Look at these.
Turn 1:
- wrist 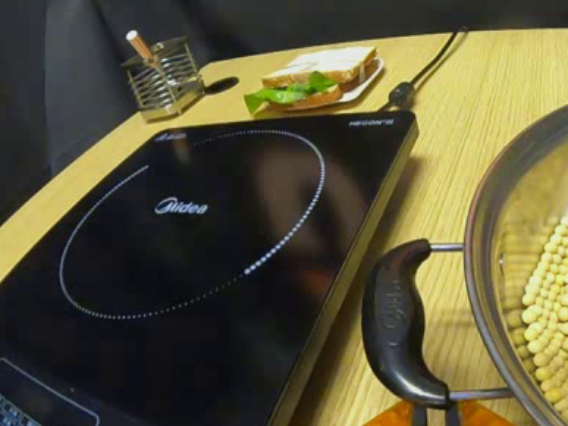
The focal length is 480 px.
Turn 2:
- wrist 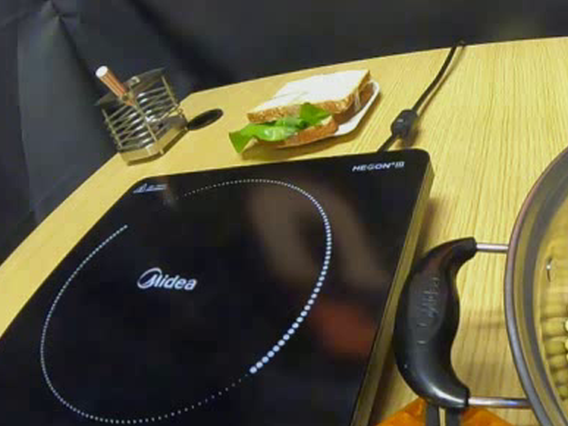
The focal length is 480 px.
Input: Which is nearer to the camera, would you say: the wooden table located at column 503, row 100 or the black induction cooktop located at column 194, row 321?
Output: the black induction cooktop
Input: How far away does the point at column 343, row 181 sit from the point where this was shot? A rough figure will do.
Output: 27 cm
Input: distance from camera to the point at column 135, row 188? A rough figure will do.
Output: 37 cm
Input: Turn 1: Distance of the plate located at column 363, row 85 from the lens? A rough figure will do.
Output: 47 cm
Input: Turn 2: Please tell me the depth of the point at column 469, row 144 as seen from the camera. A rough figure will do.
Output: 35 cm
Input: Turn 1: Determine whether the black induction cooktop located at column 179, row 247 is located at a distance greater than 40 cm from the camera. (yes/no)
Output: no
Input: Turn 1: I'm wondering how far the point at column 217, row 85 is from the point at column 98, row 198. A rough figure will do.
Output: 35 cm
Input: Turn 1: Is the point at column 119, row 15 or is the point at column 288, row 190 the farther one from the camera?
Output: the point at column 119, row 15
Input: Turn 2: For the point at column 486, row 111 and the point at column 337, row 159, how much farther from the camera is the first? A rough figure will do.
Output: 9 cm
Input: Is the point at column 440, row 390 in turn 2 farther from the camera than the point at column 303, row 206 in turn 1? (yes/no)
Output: no
